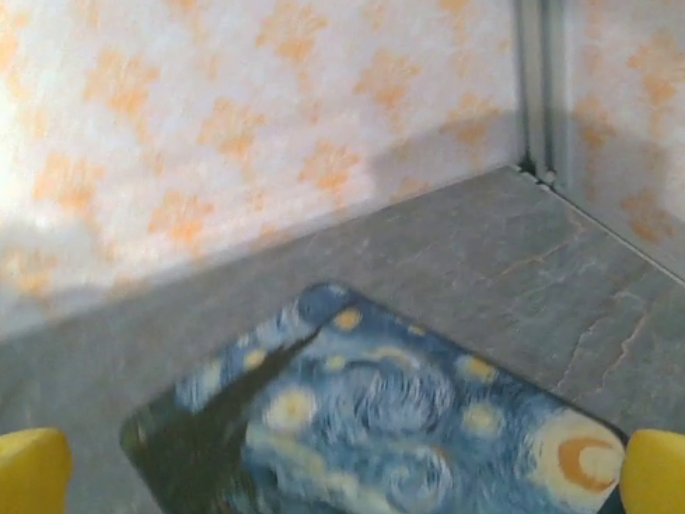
line length the spot at x=412, y=160 to the spot at x=70, y=188 (millimeters): 306
camera range to the spot at x=73, y=125 (millimeters): 436
extra depth of the spot at x=111, y=223 over the spot at x=590, y=376 (millimeters): 183
proximity winner the spot at x=230, y=94 vs the spot at x=412, y=160: spot at x=230, y=94
the spot at x=230, y=94 / the spot at x=590, y=376 distance (millimeters): 343
the spot at x=265, y=373/the spot at x=70, y=188 farther from lens: spot at x=70, y=188
